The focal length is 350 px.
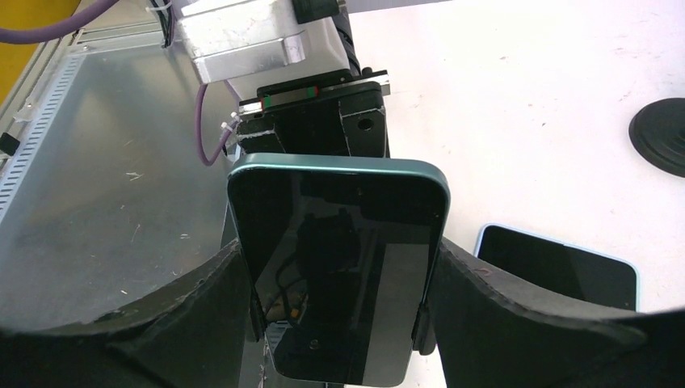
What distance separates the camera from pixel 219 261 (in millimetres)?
109

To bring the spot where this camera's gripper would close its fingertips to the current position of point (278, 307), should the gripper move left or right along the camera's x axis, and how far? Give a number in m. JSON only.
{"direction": "left", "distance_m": 0.024}

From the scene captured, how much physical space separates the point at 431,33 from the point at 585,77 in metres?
0.230

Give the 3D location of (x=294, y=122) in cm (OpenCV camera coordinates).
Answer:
(-2.6, -3.9, 18.4)

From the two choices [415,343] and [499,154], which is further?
[499,154]

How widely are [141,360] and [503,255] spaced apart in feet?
1.197

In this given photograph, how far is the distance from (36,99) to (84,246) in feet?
1.093

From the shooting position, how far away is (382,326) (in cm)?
14.0

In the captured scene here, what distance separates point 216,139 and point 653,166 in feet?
1.822

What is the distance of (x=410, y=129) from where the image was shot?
467mm

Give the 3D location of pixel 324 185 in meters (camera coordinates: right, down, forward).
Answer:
(-0.006, -0.003, 0.105)

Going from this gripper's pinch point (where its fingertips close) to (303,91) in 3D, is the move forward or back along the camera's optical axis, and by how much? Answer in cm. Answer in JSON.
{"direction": "forward", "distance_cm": 2.7}

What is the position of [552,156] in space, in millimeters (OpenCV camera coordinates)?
(256, -50, 425)

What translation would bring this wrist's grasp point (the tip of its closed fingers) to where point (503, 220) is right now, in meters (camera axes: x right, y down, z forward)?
(0.182, 0.008, 0.242)

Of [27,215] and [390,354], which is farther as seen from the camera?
[27,215]

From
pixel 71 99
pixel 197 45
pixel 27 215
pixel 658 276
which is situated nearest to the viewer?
pixel 197 45

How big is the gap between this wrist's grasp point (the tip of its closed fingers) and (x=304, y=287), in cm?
2.8

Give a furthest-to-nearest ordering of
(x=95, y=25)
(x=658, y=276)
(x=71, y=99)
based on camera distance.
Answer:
(x=95, y=25) → (x=71, y=99) → (x=658, y=276)

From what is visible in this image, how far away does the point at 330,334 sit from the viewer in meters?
0.144

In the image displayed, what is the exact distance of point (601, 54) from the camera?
1.630 feet

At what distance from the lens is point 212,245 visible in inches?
16.49

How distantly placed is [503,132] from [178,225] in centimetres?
43.3

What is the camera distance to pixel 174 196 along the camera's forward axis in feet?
1.511

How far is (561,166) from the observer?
1.365 ft

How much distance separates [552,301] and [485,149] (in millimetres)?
395

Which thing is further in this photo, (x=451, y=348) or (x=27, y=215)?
(x=27, y=215)

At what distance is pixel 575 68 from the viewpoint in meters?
0.490
